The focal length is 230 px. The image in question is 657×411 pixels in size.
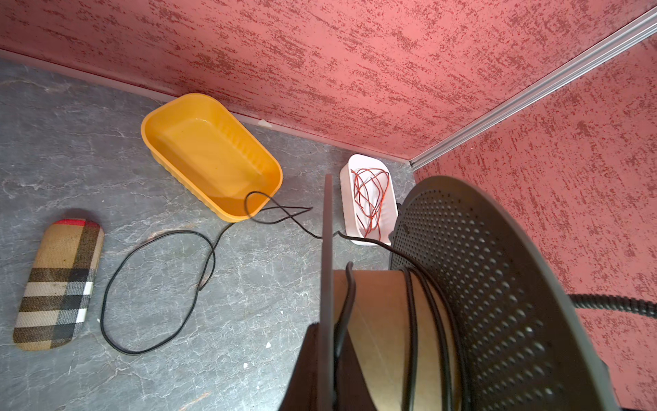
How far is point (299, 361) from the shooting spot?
7.3 centimetres

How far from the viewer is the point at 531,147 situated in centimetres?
65.6

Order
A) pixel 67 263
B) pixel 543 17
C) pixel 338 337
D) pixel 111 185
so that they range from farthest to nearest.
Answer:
pixel 543 17 → pixel 111 185 → pixel 67 263 → pixel 338 337

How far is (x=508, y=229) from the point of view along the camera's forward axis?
0.08m

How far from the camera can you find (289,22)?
1.314 feet

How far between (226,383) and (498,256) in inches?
18.57

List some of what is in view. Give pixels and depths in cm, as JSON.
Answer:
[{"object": "plaid case", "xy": [58, 284], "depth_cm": 30.5}]

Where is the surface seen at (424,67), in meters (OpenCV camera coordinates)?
(0.225, -0.289, 0.526)

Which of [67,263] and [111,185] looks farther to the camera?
[111,185]

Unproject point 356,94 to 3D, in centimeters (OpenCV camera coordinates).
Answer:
(7.6, -25.4, 57.6)

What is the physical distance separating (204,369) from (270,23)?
56.0 cm

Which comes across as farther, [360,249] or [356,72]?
[360,249]

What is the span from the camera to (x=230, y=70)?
47.5cm

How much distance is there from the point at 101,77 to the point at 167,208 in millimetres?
267

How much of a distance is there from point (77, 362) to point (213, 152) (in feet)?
1.22

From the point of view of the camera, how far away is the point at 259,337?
0.45 m

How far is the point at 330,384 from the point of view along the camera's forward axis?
0.06 m

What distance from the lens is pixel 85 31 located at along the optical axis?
38.2cm
